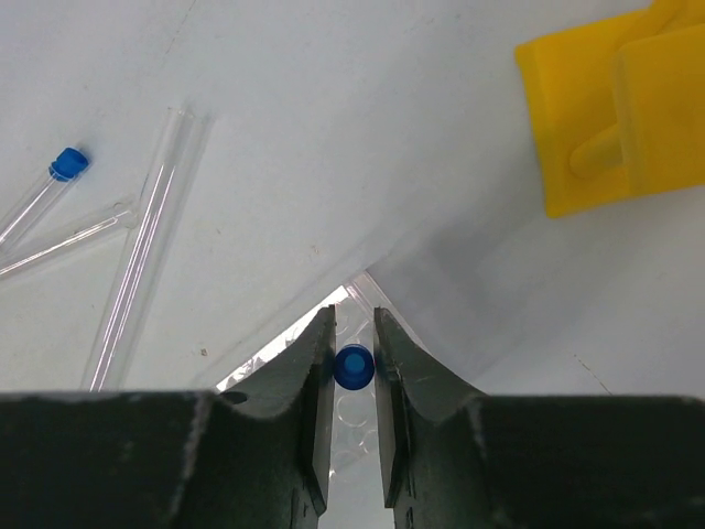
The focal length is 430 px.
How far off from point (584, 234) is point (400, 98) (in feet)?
0.35

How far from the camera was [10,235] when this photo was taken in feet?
0.84

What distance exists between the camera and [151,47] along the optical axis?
0.23 meters

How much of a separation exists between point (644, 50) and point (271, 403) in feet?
0.39

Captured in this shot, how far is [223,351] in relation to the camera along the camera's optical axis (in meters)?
0.23

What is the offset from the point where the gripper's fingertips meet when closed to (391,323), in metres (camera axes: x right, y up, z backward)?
(0.011, 0.001, 0.025)

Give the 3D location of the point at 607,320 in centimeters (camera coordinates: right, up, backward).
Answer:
(11.4, -2.4, -19.5)

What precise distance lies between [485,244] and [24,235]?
0.26m

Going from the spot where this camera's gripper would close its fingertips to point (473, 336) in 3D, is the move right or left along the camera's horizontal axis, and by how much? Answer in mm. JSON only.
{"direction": "right", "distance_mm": 57}

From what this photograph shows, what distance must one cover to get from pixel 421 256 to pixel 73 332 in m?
0.21

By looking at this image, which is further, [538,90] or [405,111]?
[405,111]

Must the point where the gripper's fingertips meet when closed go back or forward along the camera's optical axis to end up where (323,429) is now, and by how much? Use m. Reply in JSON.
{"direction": "back", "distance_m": 0.052}

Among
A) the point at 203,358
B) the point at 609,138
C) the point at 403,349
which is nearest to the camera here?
the point at 403,349

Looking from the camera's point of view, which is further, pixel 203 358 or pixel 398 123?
pixel 203 358

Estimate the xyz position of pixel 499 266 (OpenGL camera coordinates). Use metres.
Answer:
(0.067, 0.001, -0.203)

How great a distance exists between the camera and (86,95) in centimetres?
23.8

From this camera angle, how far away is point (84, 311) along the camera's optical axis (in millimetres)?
250

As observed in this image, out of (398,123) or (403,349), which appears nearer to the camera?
(403,349)

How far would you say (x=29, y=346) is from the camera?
26.0cm

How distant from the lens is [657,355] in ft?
0.63

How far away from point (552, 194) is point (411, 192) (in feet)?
0.21

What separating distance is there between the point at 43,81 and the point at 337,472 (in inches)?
10.75

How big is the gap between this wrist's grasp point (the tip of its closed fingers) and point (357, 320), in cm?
6.9

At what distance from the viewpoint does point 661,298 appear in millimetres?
190

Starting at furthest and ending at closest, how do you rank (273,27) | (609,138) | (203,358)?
(203,358) > (273,27) > (609,138)

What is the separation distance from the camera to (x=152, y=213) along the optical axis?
0.24 meters

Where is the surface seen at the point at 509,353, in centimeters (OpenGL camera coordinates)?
(7.2, -4.1, -20.5)
